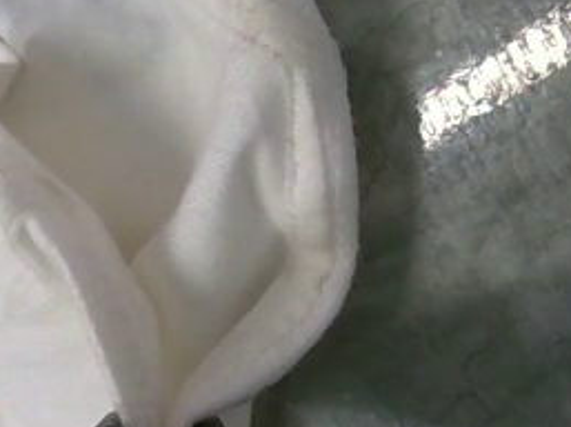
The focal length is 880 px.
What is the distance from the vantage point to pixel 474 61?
0.404ft

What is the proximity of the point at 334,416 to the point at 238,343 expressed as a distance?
0.022m

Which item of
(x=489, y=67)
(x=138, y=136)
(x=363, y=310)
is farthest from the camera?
(x=138, y=136)

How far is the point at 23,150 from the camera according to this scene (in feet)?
0.546

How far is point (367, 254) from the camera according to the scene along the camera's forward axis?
140 millimetres

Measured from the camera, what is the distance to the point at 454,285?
132mm

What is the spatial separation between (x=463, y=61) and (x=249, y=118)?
0.035 m

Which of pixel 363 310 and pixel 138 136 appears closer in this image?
pixel 363 310

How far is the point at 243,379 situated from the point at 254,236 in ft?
0.078

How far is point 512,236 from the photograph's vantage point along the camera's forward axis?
12.5cm

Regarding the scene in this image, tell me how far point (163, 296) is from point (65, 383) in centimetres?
4.8

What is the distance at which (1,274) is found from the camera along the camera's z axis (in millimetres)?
182

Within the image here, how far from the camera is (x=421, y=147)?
0.427 feet

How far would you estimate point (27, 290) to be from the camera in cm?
17.7

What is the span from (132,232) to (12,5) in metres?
0.049

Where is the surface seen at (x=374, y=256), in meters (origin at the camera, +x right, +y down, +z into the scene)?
(0.014, 0.007, 0.139)

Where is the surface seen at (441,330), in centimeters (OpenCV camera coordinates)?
(2.4, 1.8, 13.5)

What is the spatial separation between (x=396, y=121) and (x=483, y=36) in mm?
17

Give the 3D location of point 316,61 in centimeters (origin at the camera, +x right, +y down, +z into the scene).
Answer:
(0.4, -2.2, 13.5)

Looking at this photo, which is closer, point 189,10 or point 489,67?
point 489,67

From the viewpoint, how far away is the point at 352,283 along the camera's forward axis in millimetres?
143

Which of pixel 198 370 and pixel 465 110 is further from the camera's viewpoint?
pixel 198 370

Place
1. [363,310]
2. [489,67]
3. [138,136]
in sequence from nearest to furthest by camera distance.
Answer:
[489,67] → [363,310] → [138,136]
